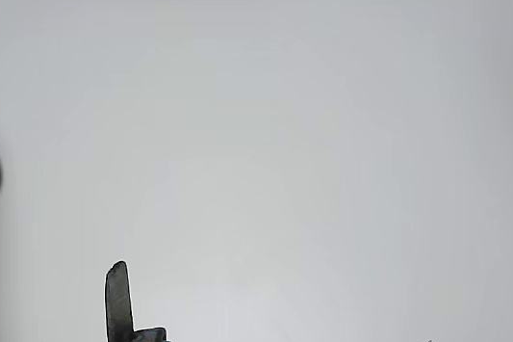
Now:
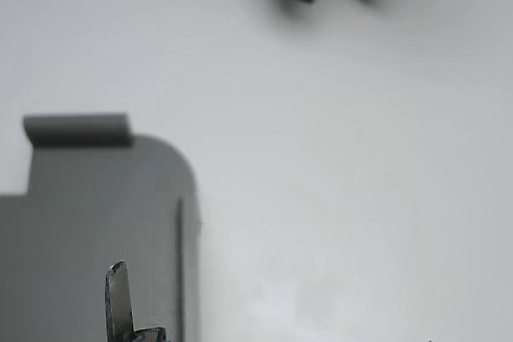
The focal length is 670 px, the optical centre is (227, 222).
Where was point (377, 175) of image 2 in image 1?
[201, 91]
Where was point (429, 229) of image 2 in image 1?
[267, 139]
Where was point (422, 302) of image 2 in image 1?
[262, 221]
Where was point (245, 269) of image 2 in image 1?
[53, 207]
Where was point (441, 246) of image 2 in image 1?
[282, 155]
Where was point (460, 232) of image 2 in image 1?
[307, 138]
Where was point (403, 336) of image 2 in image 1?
[241, 261]
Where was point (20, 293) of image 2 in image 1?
out of view
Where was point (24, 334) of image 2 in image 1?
out of view
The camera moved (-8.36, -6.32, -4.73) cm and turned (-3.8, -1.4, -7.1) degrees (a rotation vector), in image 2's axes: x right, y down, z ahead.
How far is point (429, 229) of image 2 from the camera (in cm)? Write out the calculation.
Match in image 1: (267, 139)
Lens distortion: too large to triangulate
Estimated depth ≈ 37.0 cm
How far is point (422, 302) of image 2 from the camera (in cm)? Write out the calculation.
Match in image 1: (262, 221)
Lens distortion: too large to triangulate
Estimated depth ≈ 35.4 cm
